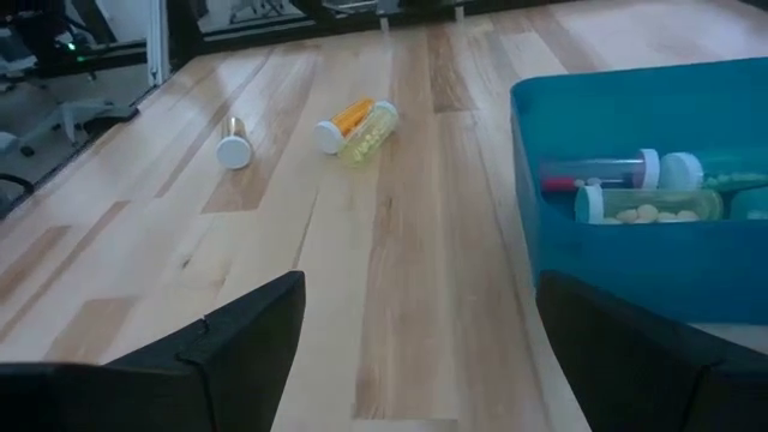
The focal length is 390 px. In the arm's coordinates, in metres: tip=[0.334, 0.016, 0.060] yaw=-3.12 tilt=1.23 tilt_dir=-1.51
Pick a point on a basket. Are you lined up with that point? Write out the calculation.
Basket: at (649, 259)
Where the gripper would land if lowered straight down: (431, 410)
Offset right in the picture ~ 0.086 m
Offset up in the picture ~ 0.029 m
Picture right, in the arm's axes = (cos(yaw), sin(yaw)) = (cos(-3.12), sin(-3.12)) = (-1.000, -0.022)
Picture up, in the arm's axes = (-sin(yaw), cos(yaw)) = (0.022, -1.000)
Move = offset right * picture right + offset up * picture up = 0.086 * (-1.000, -0.022) + 0.029 * (0.022, -1.000) = (-0.085, -0.031) m
Goal = tip + move = (0.334, 0.016) + (-0.085, -0.031) = (0.249, -0.015) m
Length of the move = sqrt((-0.085)**2 + (-0.031)**2) = 0.090 m
Lined up (within 0.02 m)? 0.090 >= 0.02, so no
